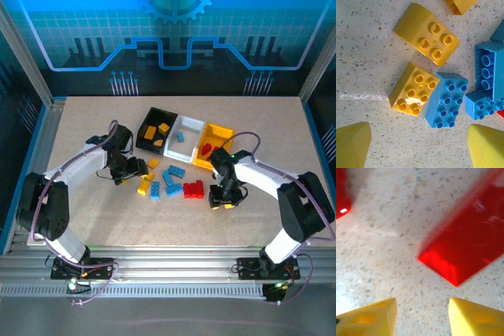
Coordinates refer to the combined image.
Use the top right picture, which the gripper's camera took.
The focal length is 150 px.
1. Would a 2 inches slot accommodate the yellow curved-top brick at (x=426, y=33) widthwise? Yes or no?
yes
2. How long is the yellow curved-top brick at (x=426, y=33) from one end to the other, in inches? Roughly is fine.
2
